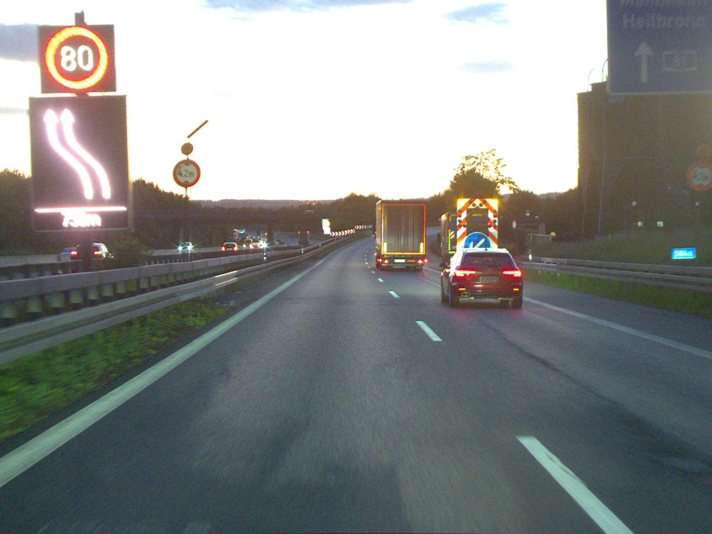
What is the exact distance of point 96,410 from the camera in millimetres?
13983

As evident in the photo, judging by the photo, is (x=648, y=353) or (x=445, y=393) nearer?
(x=445, y=393)

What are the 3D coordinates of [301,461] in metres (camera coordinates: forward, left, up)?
(10.82, 0.39, -1.37)

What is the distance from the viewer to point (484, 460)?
35.5 feet

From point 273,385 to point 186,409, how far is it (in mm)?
2503

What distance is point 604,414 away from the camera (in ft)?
45.8

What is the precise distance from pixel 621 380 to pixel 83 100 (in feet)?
44.8

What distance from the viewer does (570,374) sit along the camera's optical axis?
18.4m

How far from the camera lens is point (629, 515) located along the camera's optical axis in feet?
28.1

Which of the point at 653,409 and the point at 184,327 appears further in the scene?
the point at 184,327

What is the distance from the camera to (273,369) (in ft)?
61.8

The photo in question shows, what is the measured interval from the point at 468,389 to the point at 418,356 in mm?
4588

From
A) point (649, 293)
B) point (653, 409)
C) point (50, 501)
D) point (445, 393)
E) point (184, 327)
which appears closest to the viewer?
point (50, 501)

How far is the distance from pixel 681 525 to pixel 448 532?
4.25 feet

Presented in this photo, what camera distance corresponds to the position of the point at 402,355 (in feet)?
69.7

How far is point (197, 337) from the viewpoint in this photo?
981 inches

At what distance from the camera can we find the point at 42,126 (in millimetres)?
27722

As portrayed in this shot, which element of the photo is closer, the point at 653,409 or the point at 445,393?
the point at 653,409

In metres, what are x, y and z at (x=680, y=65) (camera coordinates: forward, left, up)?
(39.17, -8.35, 5.14)

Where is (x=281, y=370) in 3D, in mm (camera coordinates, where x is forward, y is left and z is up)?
(18778, 914, -1268)

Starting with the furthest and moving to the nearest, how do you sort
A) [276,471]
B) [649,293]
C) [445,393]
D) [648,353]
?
[649,293], [648,353], [445,393], [276,471]

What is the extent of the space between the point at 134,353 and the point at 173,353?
1.07 meters

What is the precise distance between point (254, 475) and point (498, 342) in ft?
45.6
